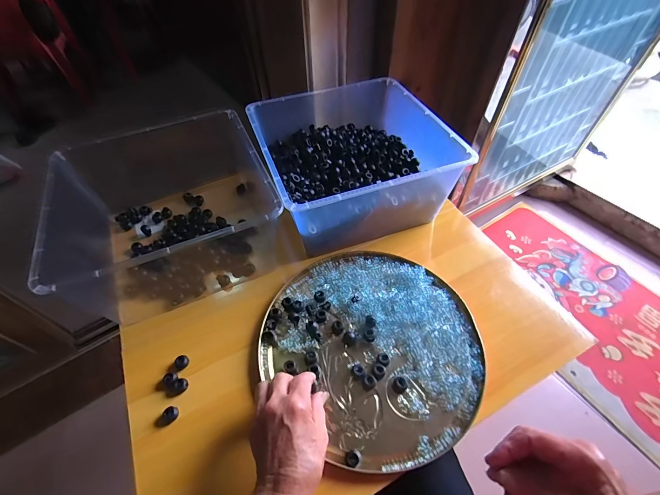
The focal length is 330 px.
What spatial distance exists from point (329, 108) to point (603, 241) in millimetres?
1182

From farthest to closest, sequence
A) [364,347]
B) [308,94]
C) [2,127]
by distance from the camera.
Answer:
[2,127]
[308,94]
[364,347]

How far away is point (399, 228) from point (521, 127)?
0.622 m

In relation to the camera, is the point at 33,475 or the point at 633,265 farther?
the point at 633,265

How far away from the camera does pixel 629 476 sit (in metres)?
0.793

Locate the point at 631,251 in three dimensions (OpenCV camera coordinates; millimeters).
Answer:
(1092, 14, 1176)

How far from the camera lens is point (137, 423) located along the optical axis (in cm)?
39.7

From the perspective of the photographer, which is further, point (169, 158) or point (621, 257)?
point (621, 257)

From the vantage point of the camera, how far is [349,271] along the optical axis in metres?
0.517

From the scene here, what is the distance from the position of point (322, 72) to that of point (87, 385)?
1153 mm

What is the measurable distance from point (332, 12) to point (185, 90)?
126.9 centimetres

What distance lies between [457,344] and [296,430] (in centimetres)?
24.6

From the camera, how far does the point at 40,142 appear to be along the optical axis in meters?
1.659

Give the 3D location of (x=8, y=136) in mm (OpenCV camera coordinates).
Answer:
(-1538, -533, 1556)

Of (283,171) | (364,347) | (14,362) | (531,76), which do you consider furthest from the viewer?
(14,362)

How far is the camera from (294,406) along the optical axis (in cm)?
31.9

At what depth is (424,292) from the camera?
48.4 centimetres

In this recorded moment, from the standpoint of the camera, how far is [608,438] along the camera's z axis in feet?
2.704

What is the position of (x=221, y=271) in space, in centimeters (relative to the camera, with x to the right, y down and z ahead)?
(-17.4, 3.8, 52.2)

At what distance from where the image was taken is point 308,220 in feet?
1.592

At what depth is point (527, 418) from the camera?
35.08 inches

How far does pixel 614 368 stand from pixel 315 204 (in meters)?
1.029
